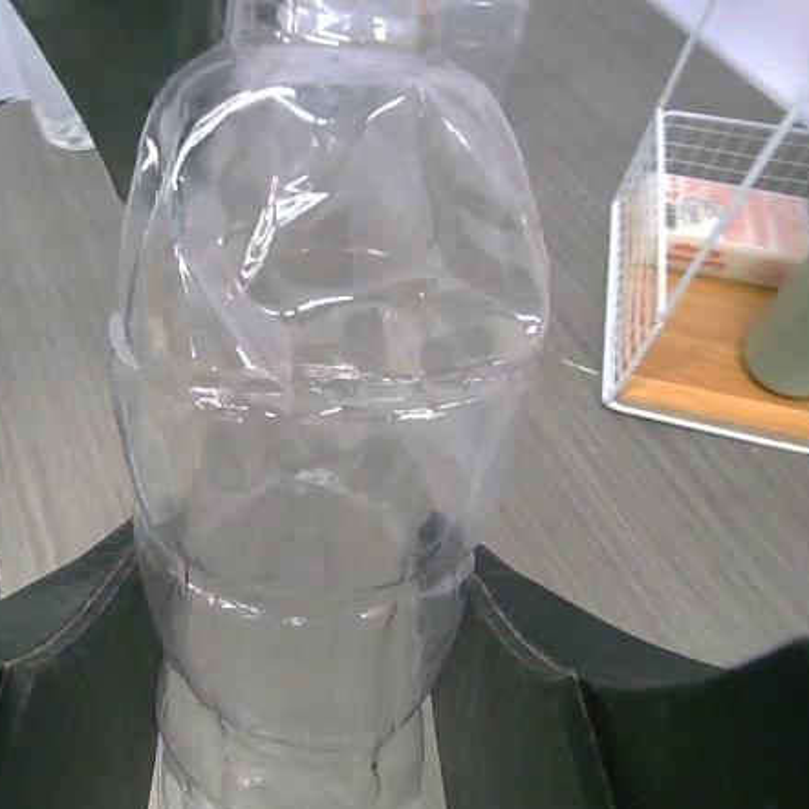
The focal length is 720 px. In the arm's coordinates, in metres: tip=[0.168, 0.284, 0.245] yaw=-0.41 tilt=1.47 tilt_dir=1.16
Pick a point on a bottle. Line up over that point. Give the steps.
Bottle: pixel (328, 328)
Where the gripper would land: (298, 524)
Gap right in the image: about 0.004 m
Gap up in the image: about -0.016 m (measured in the arm's xy plane; from this camera angle, the point appears above the landing spot)
Image right, in the arm's axes = (cos(yaw), sin(yaw)) = (cos(-0.41), sin(-0.41)) = (0.917, -0.399)
Image up, in the arm's axes = (-sin(yaw), cos(yaw)) = (0.399, 0.917)
Move = gap right * image right + gap up * image up = 0.004 * (0.917, -0.399) + (-0.016) * (0.399, 0.917) = (-0.003, -0.016) m
Goal = tip + move = (0.168, 0.284) + (-0.003, -0.016) = (0.165, 0.268) m
Distance to move = sqrt((-0.003)^2 + (-0.016)^2) = 0.016 m
Lined up already (within 0.02 m)? 0.016 < 0.02, so yes
